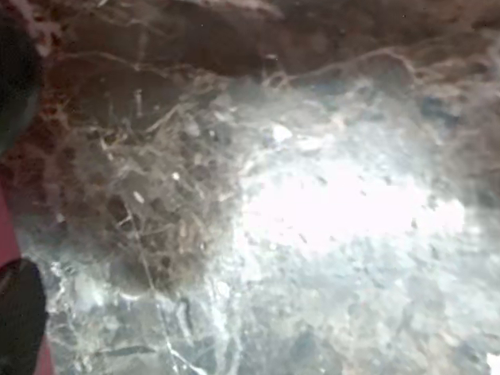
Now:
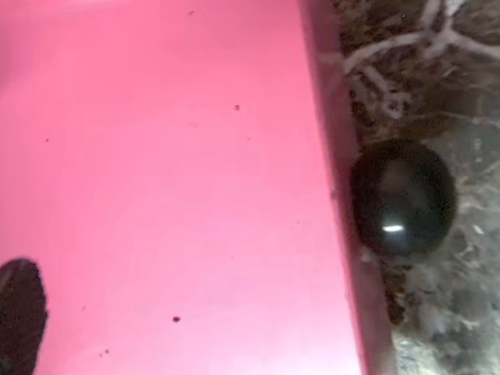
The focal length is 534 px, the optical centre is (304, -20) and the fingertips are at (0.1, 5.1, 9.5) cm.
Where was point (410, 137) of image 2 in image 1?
[56, 78]
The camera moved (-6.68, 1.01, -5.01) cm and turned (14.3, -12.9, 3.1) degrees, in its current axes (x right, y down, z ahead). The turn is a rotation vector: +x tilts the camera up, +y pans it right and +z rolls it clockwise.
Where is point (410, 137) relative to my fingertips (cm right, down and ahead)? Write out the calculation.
In image 1: (56, 78)
Lens distortion: small
With the camera's turn undone = (56, 78) rotated by (-14.3, 12.9, -3.1) degrees = (186, 223)
Disparity in x = 186 - 410 = -224 px
Pixels from centre = 186 - 304 = -118 px
Depth = (focal length * move right - pixels from centre * move ahead) / disparity = (534 * (-6.68) - (-118) * (-5.01)) / (-224) = (-3567.12 - 591.18) / (-224) = -4158.3 / (-224) = 18.6 cm
Right of the camera ~ 3.7 cm
Down from the camera ~ 5.1 cm
From the fingertips = (right, down, depth) - fingertips = (3.7, 5.1, 18.6) - (0.1, 5.1, 9.5) = (3.6, 0.0, 9.1) cm
Between the fingers? no
